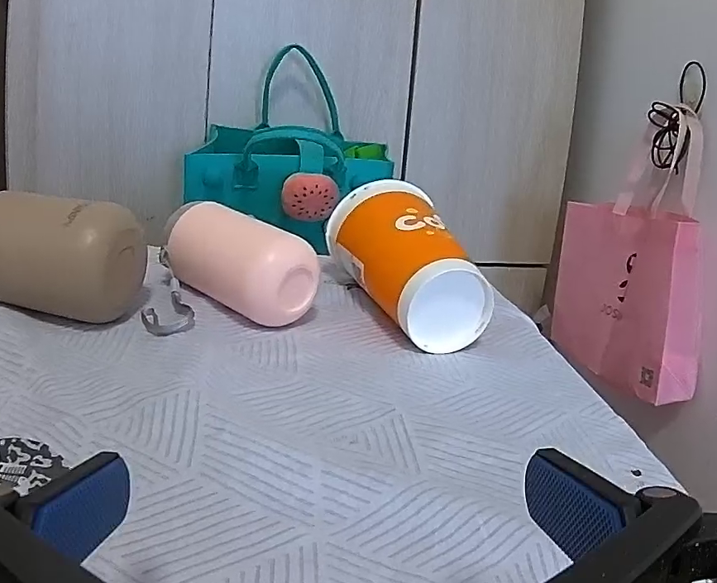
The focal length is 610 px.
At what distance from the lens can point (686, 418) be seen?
2.666 ft

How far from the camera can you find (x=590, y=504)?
0.339 feet

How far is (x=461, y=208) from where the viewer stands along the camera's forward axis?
115.8 centimetres

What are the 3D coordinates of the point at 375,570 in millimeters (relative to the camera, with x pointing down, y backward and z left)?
(98, -201, -7)

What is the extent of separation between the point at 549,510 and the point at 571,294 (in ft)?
3.130

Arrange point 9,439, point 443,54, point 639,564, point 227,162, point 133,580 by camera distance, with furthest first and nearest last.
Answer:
point 443,54
point 227,162
point 9,439
point 133,580
point 639,564

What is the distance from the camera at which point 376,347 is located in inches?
15.06

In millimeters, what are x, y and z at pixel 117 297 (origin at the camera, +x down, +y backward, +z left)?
(3, -350, 145)

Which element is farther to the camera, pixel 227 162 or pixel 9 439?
pixel 227 162

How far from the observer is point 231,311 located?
0.401 metres

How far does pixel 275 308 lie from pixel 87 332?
11.7 cm

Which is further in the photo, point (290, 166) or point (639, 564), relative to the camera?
point (290, 166)

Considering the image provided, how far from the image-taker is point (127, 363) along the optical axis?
317 millimetres

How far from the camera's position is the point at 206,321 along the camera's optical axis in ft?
1.260

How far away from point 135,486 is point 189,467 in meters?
0.026

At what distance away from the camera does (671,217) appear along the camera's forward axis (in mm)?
789

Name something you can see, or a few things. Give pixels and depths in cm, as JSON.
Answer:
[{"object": "pink cup", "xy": [243, 263], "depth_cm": 37.3}, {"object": "grey patterned cloth", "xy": [252, 406], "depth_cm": 29.6}, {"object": "teal bag", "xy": [289, 175], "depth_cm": 83.7}, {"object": "tan cup", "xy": [57, 255], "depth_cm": 32.9}, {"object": "pink bag", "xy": [628, 298], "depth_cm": 88.0}]

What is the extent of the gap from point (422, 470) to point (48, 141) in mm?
918
